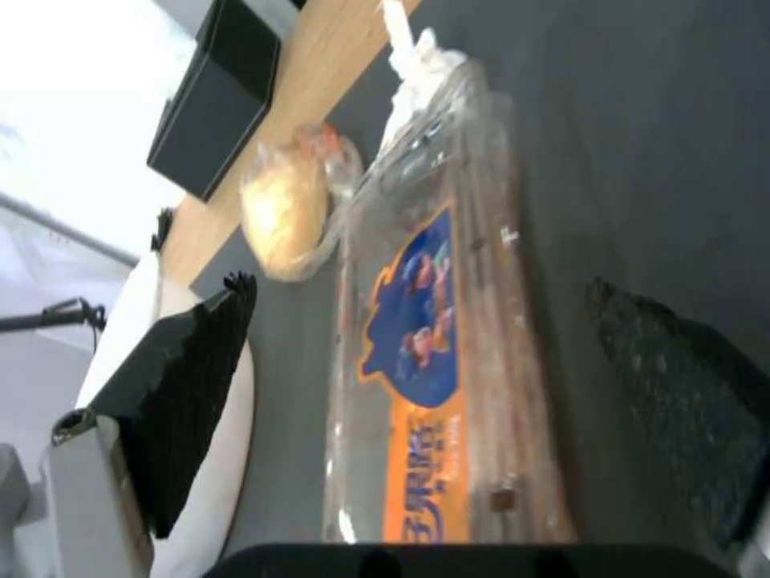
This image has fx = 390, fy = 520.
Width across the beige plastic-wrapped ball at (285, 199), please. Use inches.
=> 2.6 in
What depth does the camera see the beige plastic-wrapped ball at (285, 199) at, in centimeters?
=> 27.3 cm
